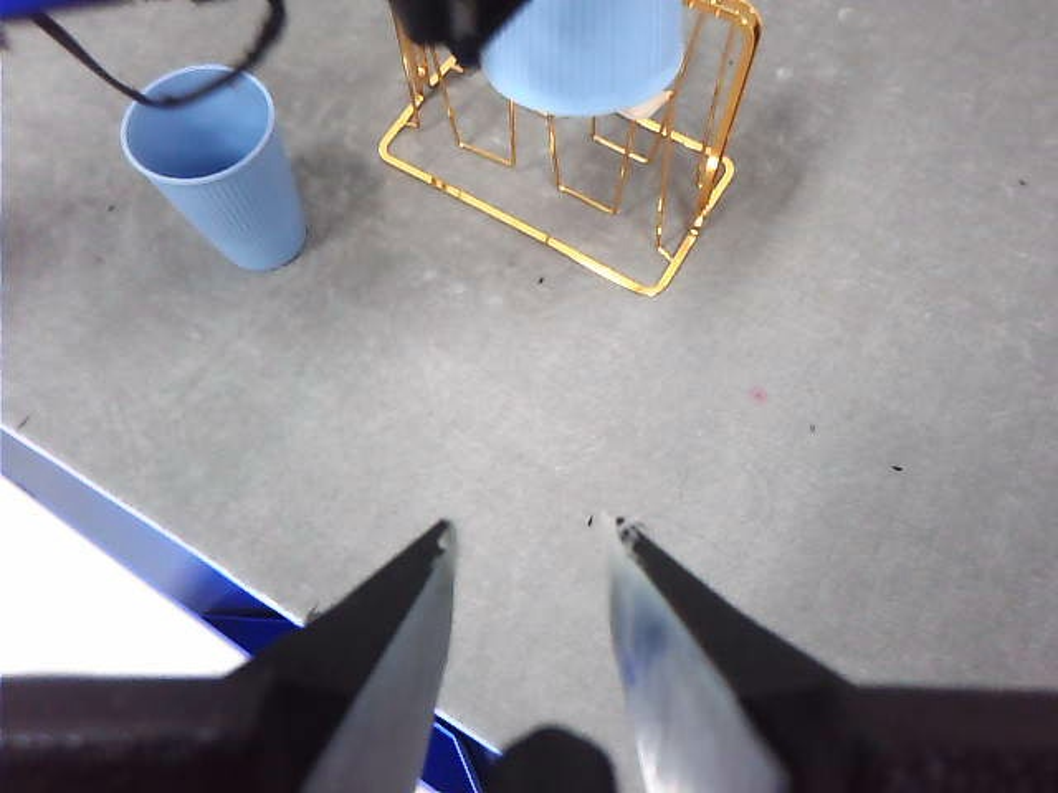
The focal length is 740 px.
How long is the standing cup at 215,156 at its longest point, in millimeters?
99 millimeters.
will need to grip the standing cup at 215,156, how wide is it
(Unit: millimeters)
70 millimeters.
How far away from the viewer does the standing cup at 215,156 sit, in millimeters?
463 millimeters.
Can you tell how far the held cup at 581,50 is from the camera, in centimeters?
30.3 centimeters.
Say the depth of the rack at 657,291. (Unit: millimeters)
488 millimeters.
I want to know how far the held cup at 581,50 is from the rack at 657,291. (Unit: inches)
8.2 inches.
